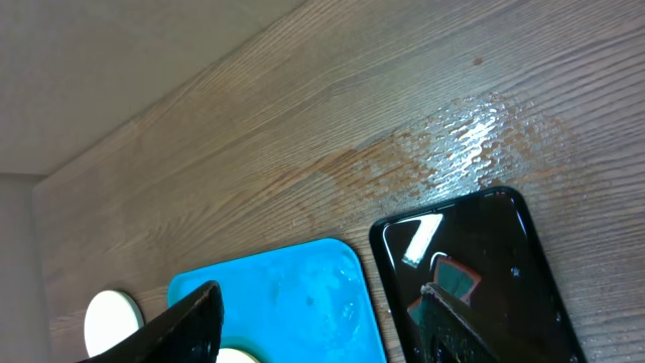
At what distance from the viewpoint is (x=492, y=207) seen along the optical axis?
39.6cm

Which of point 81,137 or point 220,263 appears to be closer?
point 220,263

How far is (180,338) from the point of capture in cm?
6.9

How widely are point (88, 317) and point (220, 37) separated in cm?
70.8

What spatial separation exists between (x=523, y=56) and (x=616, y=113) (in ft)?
0.38

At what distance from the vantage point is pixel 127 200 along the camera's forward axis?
0.74m

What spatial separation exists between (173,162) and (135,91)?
6.30 inches

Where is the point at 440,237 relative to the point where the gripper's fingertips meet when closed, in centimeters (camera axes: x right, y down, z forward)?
(15.7, 4.0, 32.8)

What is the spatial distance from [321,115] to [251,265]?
28.2 centimetres

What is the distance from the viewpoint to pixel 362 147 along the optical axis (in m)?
0.48

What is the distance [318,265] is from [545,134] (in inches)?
13.71

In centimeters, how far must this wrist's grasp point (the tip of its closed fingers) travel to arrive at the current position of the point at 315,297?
43.7

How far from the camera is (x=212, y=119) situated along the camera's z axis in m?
0.63

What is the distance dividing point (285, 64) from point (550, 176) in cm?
41.9

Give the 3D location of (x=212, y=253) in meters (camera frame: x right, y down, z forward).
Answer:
(-0.202, 0.139, 0.613)

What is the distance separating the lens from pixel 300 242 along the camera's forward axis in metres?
0.53

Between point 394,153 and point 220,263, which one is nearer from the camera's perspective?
point 394,153

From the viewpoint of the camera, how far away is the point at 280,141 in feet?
1.81

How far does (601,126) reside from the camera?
0.36 m

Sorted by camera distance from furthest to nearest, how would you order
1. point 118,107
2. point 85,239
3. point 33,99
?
1. point 85,239
2. point 118,107
3. point 33,99

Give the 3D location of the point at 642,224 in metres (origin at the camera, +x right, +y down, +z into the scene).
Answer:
(0.337, 0.047, 0.339)

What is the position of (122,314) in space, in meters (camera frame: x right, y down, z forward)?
(-0.432, 0.295, 0.710)

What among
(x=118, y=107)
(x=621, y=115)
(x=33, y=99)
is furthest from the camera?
(x=118, y=107)

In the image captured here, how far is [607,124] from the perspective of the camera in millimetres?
355

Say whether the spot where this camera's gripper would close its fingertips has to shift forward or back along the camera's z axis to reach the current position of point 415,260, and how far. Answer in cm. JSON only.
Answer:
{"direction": "forward", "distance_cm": 34.1}

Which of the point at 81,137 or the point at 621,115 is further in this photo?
the point at 81,137

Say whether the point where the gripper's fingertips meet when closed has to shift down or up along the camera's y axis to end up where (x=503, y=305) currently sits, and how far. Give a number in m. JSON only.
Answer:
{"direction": "down", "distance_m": 0.115}
